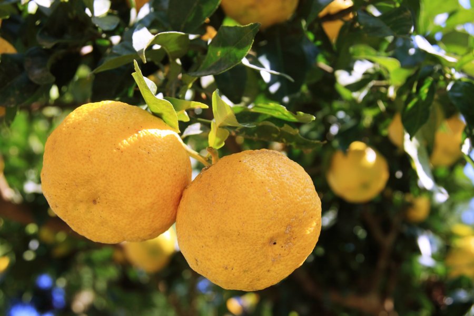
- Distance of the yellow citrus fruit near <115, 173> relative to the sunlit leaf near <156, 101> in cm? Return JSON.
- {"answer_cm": 4.4}
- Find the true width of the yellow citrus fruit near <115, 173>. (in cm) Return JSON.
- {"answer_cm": 7.5}
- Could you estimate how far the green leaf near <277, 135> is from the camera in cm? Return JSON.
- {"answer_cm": 44.1}
